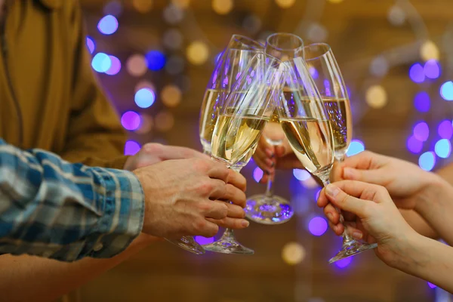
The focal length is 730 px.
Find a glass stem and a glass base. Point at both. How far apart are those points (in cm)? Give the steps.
Glass stem: pixel (341, 218), depth ≈ 82.7 cm
Glass base: pixel (268, 209), depth ≈ 91.7 cm
Gap in the image plane ≈ 7.8 cm
Depth gap = 91.7 - 82.7 = 9.0 cm
Straight-line distance = √(gap in the image plane² + depth gap²) = √(7.8² + 9.0²) = 11.9 cm
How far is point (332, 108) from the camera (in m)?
0.83
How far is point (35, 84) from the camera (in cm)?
98.7
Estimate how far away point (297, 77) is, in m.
0.78
